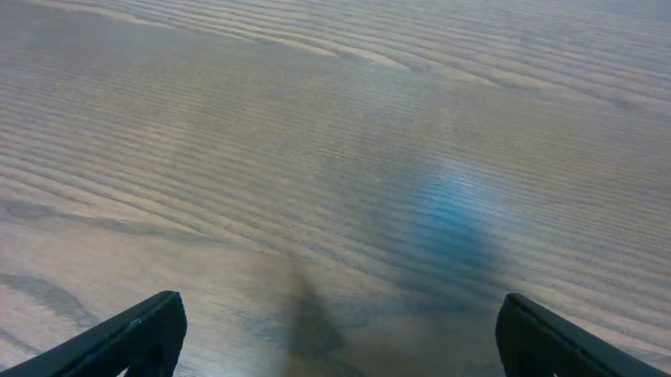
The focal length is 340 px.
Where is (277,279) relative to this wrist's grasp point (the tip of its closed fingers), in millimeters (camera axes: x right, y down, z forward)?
(-33, 17, 95)

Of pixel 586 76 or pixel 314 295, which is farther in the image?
pixel 586 76

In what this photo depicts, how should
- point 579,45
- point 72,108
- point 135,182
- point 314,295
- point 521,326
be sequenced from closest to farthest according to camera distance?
1. point 521,326
2. point 314,295
3. point 135,182
4. point 72,108
5. point 579,45

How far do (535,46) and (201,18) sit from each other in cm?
30.6

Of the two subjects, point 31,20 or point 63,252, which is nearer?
point 63,252

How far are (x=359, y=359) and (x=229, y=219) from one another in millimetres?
110

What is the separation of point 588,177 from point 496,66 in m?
0.117

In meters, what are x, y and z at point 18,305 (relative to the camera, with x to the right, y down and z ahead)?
(-0.173, 0.063, 0.182)

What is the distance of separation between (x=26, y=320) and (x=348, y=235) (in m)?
0.178

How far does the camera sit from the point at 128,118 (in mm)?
252

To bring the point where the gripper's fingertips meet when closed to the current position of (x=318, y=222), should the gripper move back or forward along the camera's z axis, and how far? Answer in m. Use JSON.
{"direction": "forward", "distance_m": 0.113}

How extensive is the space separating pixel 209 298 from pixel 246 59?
199 mm

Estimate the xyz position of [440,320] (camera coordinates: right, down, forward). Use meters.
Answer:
(0.054, 0.070, 0.179)

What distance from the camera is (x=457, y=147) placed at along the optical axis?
0.785 feet

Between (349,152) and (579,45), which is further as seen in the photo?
(579,45)

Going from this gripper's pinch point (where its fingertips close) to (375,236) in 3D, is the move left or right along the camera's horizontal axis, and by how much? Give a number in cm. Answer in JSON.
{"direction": "right", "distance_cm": 2.3}

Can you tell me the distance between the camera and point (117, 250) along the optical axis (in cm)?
19.9

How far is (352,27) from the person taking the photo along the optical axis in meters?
0.311

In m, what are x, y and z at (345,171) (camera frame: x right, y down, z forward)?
(0.005, -0.012, 0.228)

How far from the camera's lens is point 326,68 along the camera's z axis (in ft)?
0.924

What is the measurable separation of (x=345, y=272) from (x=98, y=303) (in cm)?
13.6

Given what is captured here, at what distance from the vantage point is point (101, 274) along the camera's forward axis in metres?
0.191

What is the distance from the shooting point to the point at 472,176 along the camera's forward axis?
227 mm

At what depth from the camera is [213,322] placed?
17.9cm

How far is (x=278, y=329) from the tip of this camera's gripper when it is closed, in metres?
0.095

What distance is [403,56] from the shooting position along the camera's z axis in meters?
0.291

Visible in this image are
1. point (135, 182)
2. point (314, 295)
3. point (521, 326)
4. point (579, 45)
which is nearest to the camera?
point (521, 326)
